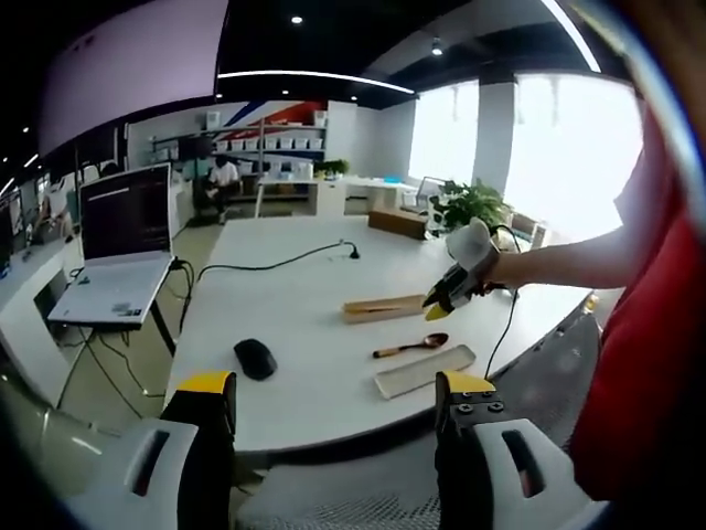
### how far is the spot at (450,349) from the spot at (462,414) in real life
About 0.461 m

### The spot at (224,359) — depth?
About 0.393 m

### What's the spatial distance between the spot at (489,190) and the spot at (224,359)?
About 1.252 m

### Which is farther out, the spot at (345,140) or the spot at (450,349)?
The spot at (345,140)

### What depth would a depth sensor at the camera report for the spot at (365,142)?
About 5.369 m

### What is the depth value of the spot at (452,81)?
About 2.682 m

